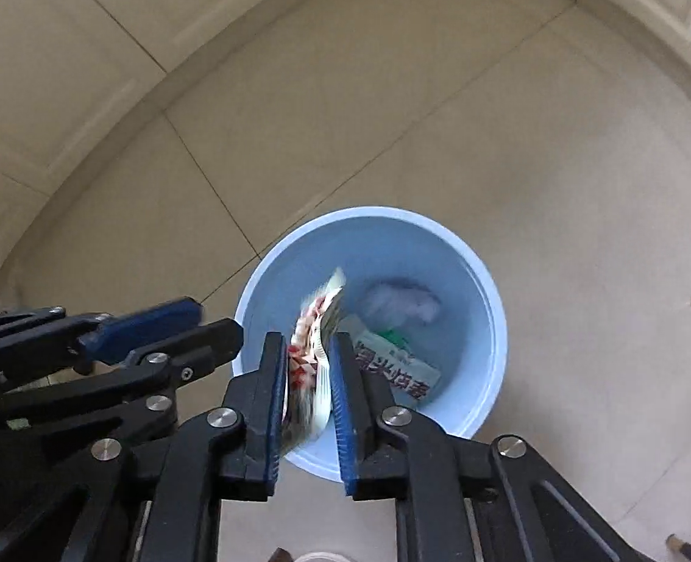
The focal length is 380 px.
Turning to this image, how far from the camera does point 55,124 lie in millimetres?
542

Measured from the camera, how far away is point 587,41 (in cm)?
49.1

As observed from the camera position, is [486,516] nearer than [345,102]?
Yes

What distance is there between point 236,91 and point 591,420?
0.82m

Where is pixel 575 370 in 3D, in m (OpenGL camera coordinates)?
(0.301, -0.121, -0.413)

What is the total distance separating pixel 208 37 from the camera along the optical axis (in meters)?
0.64

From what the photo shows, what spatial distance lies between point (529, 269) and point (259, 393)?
456 millimetres

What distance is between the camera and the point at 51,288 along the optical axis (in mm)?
663

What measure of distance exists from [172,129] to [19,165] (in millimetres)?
363

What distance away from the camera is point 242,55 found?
667 mm

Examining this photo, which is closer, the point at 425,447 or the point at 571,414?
the point at 425,447

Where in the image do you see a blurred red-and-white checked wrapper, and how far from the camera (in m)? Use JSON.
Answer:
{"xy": [315, 346], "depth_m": 0.136}

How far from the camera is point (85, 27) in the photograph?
1.423 feet

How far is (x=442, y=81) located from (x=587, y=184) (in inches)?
11.53

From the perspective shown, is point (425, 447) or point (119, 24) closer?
point (425, 447)

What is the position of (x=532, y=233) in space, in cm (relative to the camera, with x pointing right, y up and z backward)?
(25.6, 5.8, -46.5)

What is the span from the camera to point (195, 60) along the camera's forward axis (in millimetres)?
655

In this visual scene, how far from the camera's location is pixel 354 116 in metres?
0.58

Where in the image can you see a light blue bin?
(479, 285)
